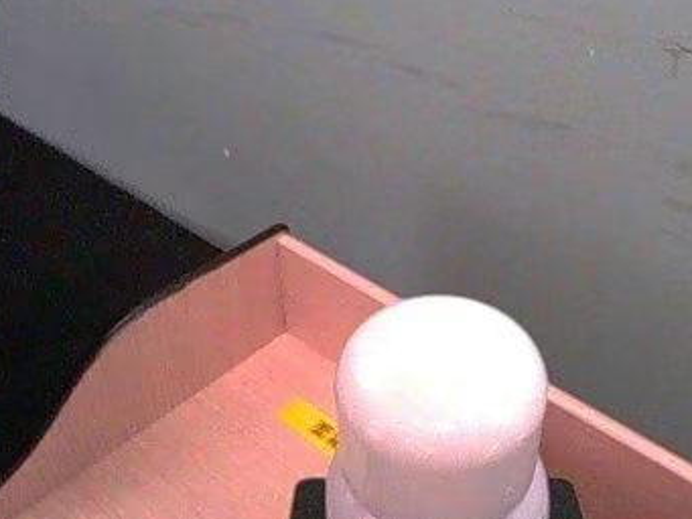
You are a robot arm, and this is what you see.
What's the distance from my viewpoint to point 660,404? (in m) 0.358
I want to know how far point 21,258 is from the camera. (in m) 0.562
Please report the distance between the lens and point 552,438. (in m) 0.267
